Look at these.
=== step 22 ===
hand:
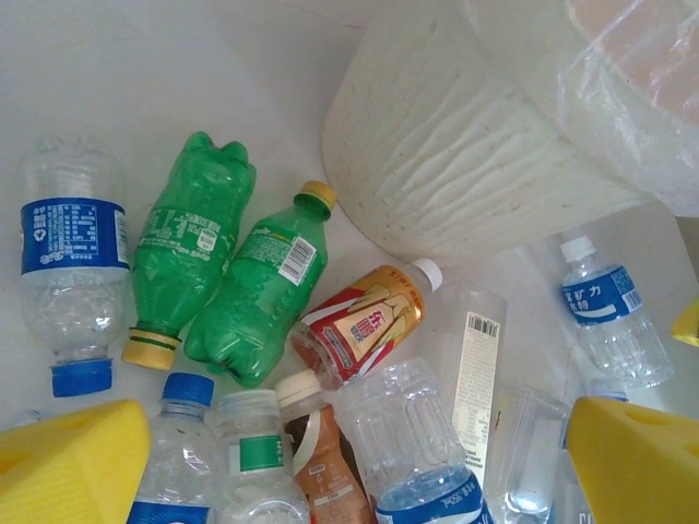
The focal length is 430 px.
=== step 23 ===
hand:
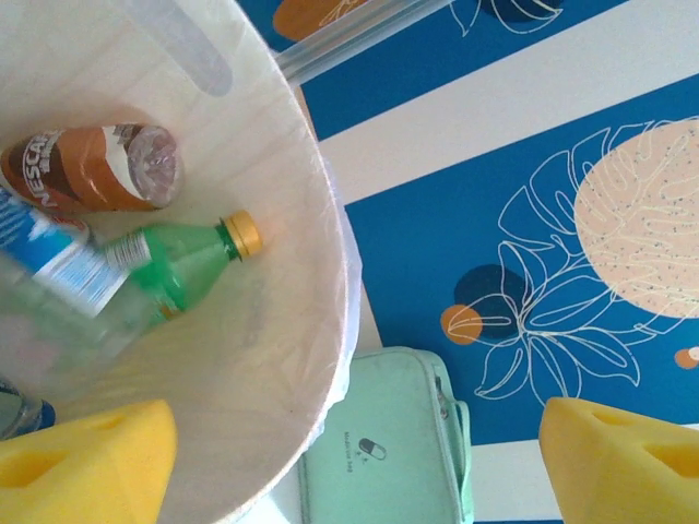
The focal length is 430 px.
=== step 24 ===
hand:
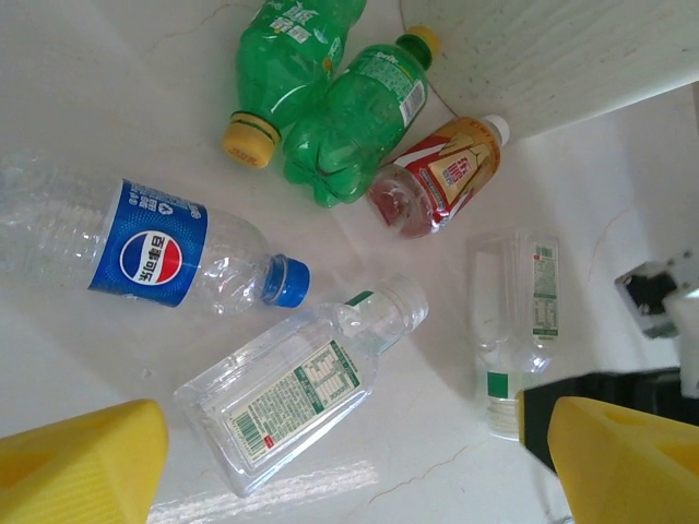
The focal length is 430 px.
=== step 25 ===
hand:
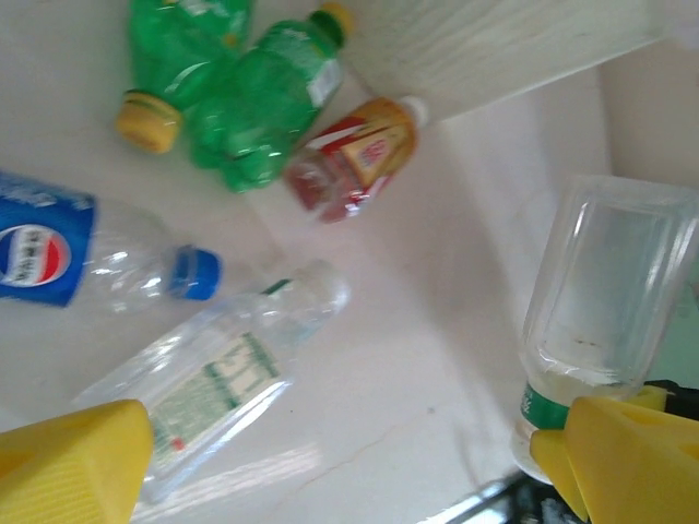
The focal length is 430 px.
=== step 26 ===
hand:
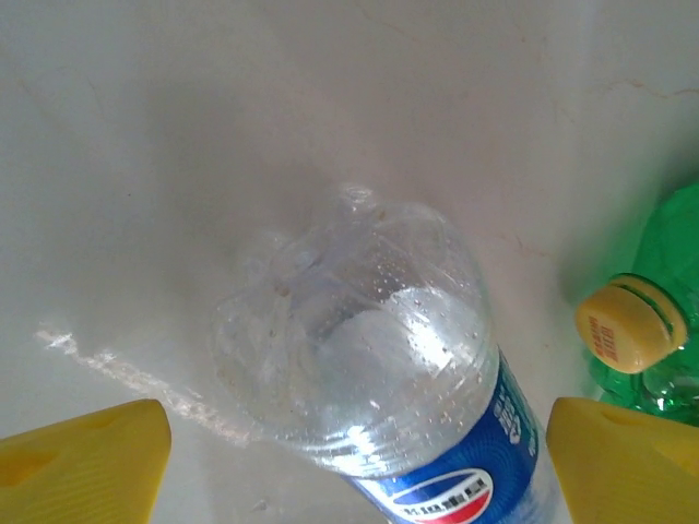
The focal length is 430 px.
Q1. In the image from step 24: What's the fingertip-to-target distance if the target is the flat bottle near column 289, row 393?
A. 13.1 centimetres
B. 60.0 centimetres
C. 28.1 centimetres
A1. A. 13.1 centimetres

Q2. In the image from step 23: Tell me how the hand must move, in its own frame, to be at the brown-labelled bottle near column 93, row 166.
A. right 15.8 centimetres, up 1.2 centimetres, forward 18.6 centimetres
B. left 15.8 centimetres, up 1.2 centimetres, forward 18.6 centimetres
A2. B. left 15.8 centimetres, up 1.2 centimetres, forward 18.6 centimetres

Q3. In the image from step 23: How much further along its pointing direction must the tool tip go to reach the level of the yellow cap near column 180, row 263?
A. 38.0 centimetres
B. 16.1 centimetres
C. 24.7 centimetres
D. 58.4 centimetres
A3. B. 16.1 centimetres

